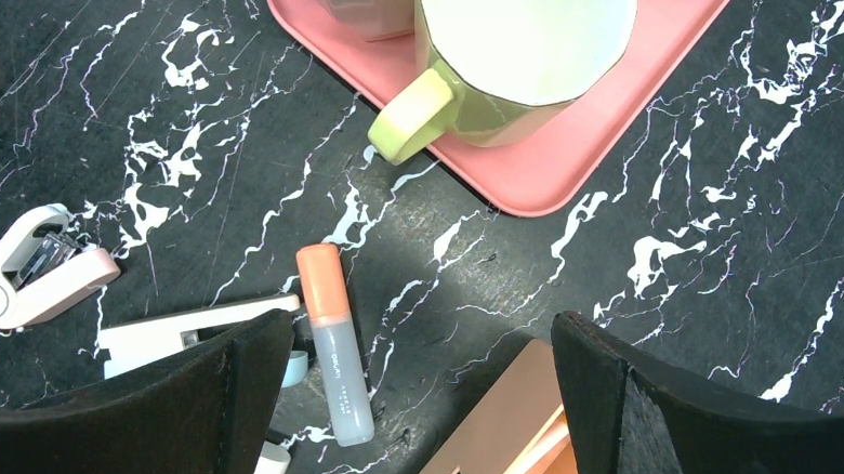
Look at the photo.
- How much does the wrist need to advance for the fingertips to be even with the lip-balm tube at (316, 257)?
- Around 3.6 inches
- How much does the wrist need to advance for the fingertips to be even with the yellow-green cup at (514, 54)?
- Around 3.5 inches
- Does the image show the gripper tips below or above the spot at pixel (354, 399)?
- Above
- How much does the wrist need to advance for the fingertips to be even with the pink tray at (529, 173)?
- Around 5.6 inches
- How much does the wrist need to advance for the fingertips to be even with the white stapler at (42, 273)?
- Around 3.0 inches
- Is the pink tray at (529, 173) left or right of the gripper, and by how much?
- Right by 2.4 inches
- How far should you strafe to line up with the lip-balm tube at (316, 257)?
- Left by 2.4 inches
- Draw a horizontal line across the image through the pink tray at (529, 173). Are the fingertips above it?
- No
